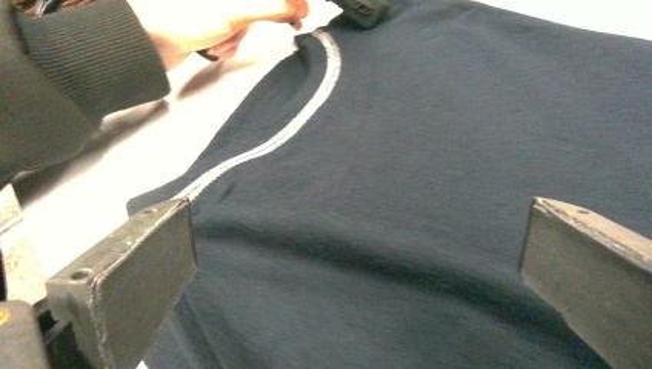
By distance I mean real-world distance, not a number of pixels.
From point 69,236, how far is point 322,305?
15.7 cm

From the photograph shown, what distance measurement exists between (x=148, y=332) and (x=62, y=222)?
0.182 m

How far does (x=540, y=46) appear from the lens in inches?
9.25

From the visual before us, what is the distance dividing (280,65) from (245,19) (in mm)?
43

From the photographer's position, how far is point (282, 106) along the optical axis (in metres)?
0.237

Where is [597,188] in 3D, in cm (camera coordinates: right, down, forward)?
(13.7, 0.2, 16.6)

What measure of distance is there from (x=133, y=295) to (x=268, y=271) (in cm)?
10.4

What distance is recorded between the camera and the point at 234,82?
10.33 inches

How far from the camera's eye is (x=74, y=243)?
0.628ft

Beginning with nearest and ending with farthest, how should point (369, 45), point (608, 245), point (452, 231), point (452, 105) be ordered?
point (608, 245), point (452, 231), point (452, 105), point (369, 45)

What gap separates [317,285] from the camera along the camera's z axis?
15.8cm

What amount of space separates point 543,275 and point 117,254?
0.316 feet

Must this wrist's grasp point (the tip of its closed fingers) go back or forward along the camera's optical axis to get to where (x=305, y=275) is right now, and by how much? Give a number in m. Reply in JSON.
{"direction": "forward", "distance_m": 0.049}

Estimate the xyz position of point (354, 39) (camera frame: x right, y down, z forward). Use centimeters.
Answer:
(2.4, -12.0, 27.3)

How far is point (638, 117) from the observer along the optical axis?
18.7 cm

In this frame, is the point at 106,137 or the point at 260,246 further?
the point at 106,137

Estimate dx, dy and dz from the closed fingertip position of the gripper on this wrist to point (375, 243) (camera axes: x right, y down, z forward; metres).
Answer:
(0.016, 0.021, 0.053)

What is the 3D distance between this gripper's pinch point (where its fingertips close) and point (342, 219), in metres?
0.065

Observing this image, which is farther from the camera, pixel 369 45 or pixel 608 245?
pixel 369 45

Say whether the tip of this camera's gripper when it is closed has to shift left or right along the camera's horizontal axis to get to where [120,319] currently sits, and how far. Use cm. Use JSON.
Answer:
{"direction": "left", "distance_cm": 4.7}

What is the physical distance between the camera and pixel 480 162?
0.606 ft

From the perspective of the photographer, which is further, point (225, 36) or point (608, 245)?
point (225, 36)

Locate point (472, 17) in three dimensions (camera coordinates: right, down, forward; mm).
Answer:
(120, -135, 268)

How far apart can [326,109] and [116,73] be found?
13.0cm

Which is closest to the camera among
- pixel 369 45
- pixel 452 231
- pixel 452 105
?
pixel 452 231

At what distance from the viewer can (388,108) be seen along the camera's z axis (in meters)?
0.220

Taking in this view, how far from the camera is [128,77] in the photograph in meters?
0.201
